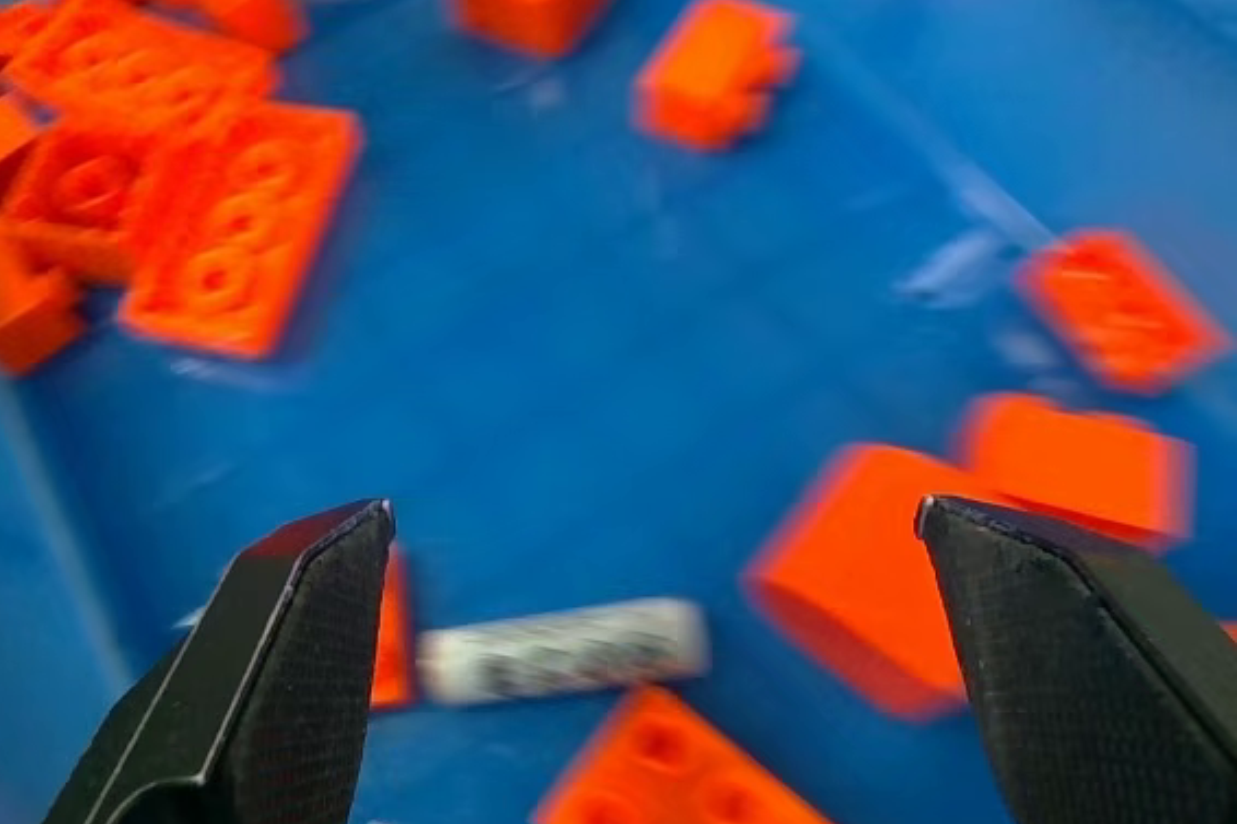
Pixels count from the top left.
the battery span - 5.0 cm.
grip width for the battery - 1.4 cm.
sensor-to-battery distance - 14.1 cm.
